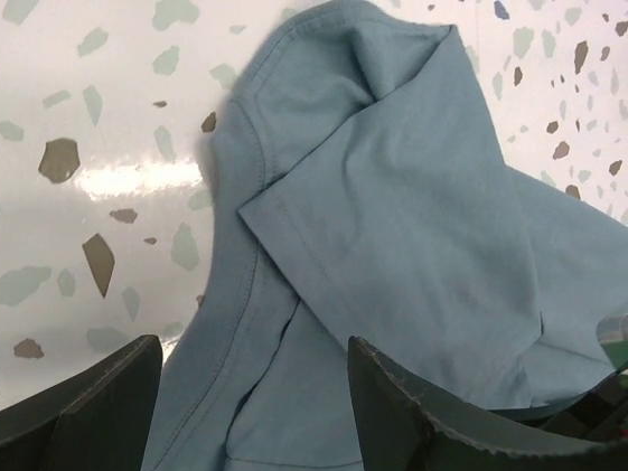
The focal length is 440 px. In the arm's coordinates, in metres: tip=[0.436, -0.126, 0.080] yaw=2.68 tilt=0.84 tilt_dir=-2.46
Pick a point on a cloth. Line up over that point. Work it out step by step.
Cloth: at (382, 224)
Spot straight below the gripper: (197, 309)
Error right in the picture ≈ 0.110 m
Error up in the picture ≈ 0.041 m
Picture right, in the arm's axes = (cos(yaw), sin(yaw)) = (cos(2.68), sin(2.68)) = (-0.895, 0.445)
Picture up, in the arm's axes = (-sin(yaw), cos(yaw)) = (-0.445, -0.895)
Move = error right × picture right + error up × picture up = 0.110 × (-0.895, 0.445) + 0.041 × (-0.445, -0.895) = (-0.117, 0.012) m
Goal = tip + move = (0.436, -0.126) + (-0.117, 0.012) = (0.319, -0.114) m
Length of the move = √((-0.117)² + 0.012²) = 0.118 m
Lined up to begin with (within 0.02 m)? 0.118 ≥ 0.02, so no
